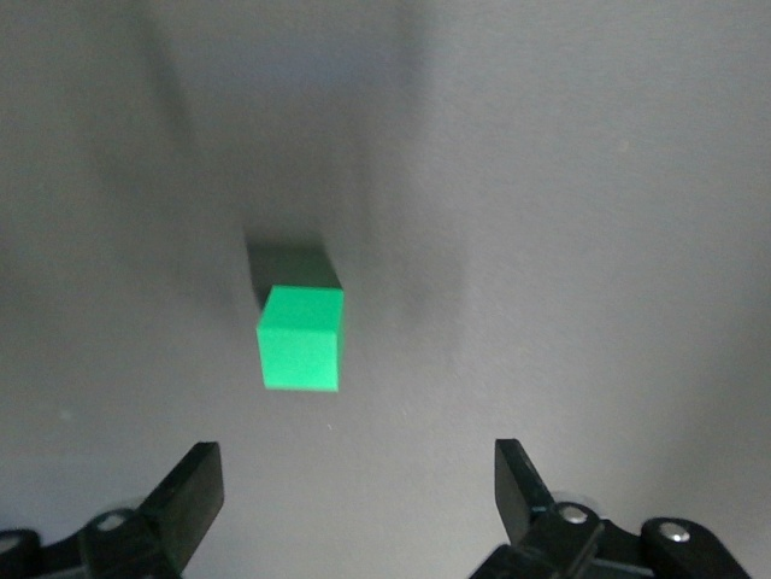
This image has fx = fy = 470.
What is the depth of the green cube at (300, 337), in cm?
21.9
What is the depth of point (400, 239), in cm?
21.1
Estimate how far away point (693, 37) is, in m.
0.165
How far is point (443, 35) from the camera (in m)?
0.165
